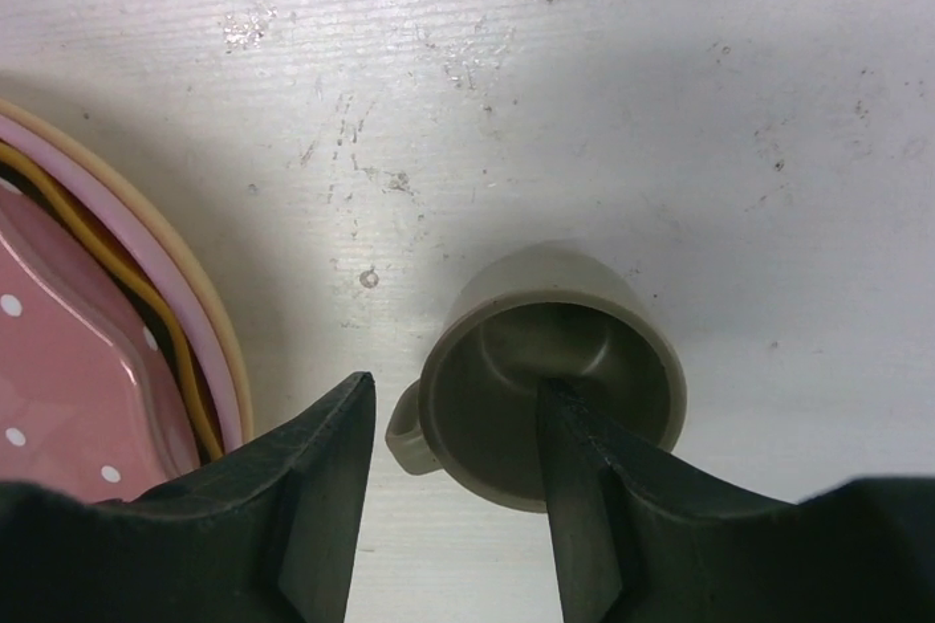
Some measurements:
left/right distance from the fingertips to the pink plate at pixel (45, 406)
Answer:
113 millimeters to the left, approximately.
